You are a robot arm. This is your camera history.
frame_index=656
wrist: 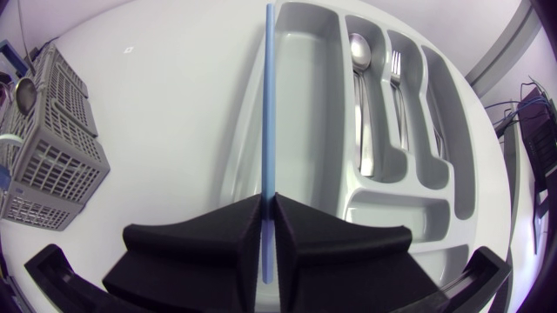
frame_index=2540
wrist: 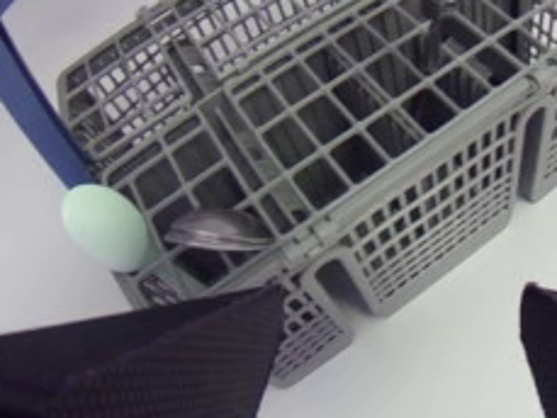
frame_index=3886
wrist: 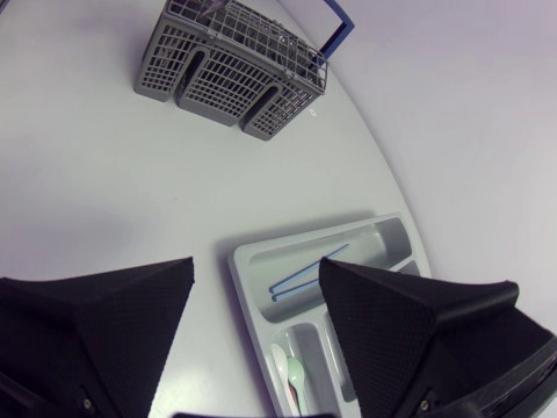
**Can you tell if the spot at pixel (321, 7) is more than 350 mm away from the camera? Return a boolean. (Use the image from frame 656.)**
false

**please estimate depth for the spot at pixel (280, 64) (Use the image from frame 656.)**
235 mm

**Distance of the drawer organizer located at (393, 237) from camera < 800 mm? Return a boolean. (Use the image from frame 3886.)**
true

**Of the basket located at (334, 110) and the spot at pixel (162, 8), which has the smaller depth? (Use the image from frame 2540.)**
the basket located at (334, 110)

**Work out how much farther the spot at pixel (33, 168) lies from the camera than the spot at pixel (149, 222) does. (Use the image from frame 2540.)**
227 mm

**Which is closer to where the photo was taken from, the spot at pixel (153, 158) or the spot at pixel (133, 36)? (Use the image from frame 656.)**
the spot at pixel (153, 158)

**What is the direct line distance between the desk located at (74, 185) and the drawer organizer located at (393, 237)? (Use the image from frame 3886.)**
498 mm

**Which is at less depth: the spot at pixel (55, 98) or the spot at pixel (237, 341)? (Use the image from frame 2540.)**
the spot at pixel (237, 341)

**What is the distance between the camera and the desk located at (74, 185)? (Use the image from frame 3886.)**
191 mm

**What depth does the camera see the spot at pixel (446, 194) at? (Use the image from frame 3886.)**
597 mm

